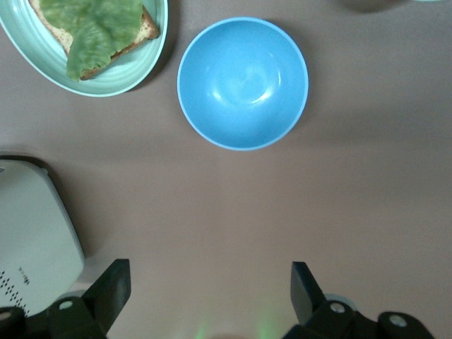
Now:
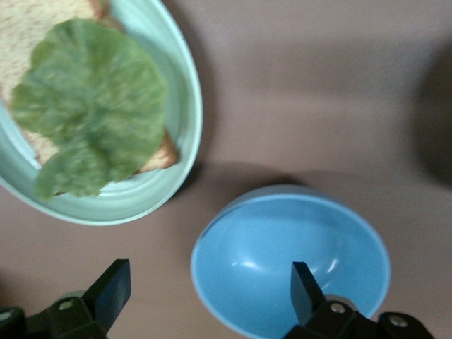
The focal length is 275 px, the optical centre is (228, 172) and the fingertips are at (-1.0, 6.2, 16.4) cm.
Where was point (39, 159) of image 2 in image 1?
[66, 52]
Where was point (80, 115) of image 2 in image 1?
[87, 7]
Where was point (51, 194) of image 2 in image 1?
[79, 74]
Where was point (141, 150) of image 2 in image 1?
[131, 23]
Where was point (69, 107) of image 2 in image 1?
[79, 1]
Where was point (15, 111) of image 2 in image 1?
[44, 10]
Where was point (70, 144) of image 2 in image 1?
[84, 26]
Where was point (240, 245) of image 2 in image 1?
[210, 74]
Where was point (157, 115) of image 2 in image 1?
out of view
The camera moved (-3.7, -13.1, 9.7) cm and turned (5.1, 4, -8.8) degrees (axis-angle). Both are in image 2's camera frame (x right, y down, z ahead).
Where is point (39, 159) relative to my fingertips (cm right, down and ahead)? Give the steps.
Match in image 1: (66, 52)
Lens distortion: small
Without the rotation = (66, 52) rotated by (-5.1, -4, 8.8) degrees = (65, 51)
Disparity in y = 51 - 159 = -108 px
Pixels from centre = 51 - 172 = -121 px
Depth = (focal length × move down - pixels from centre × move ahead) / disparity = (275 × (-13.1) - (-121) × 9.7) / (-108) = (-3602.5 - (-1173.7)) / (-108) = -2428.8 / (-108) = 22.5 cm
Right of the camera ≈ -15.6 cm
Down from the camera ≈ -1.0 cm
Offset = (right, down, depth) - fingertips = (-15.6, -1.0, 22.5) - (-1.0, 6.2, 16.4) = (-14.6, -7.2, 6.1) cm
Between the fingers? no
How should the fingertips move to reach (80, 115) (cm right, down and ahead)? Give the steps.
Match in image 1: (87, 7)
Lens distortion: small
Without the rotation = (87, 7) rotated by (-5.1, -4, 8.8) degrees = (95, 13)
Disparity in y = 13 - 115 = -102 px
Pixels from centre = 13 - 172 = -159 px
Depth = (focal length × move down - pixels from centre × move ahead) / disparity = (275 × (-13.1) - (-159) × 9.7) / (-102) = (-3602.5 - (-1542.3)) / (-102) = -2060.2 / (-102) = 20.2 cm
Right of the camera = (x - centre x) × depth / focal length = (80 - 228) × 20.2 / 275 = -10.9 cm
Down from the camera = (y - centre y) × depth / focal length = (115 - 172) × 20.2 / 275 = -4.2 cm
Offset = (right, down, depth) - fingertips = (-10.9, -4.2, 20.2) - (-1.0, 6.2, 16.4) = (-9.9, -10.4, 3.8) cm
Between the fingers? no
